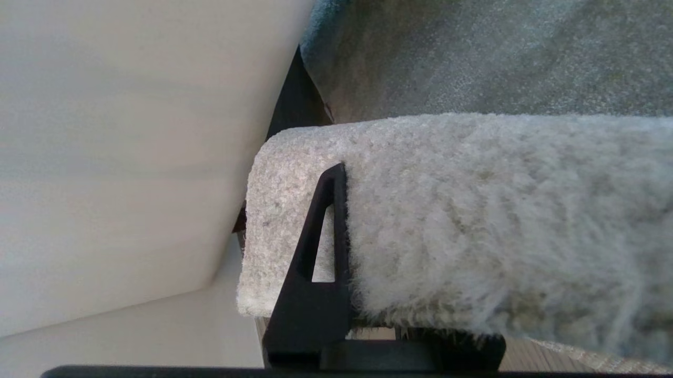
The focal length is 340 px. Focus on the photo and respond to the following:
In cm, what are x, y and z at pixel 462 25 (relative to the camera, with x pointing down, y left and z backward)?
(-14.1, -10.7, -28.9)

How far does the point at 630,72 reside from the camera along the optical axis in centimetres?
19.6

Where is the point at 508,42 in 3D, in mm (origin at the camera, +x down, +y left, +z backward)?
(-113, -130, -256)

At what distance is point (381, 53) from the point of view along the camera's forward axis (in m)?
0.38

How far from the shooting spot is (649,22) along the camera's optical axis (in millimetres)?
188

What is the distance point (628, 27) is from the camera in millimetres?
196

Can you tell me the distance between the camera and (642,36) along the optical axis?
191 millimetres

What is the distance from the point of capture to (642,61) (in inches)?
7.53

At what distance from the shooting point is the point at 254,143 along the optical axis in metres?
0.28

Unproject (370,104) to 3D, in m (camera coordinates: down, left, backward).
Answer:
(-0.103, -0.039, -0.408)

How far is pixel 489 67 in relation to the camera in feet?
0.89

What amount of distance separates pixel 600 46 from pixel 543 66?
0.112ft

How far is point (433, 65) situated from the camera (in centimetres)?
32.0

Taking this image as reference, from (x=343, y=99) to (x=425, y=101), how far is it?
0.15 meters
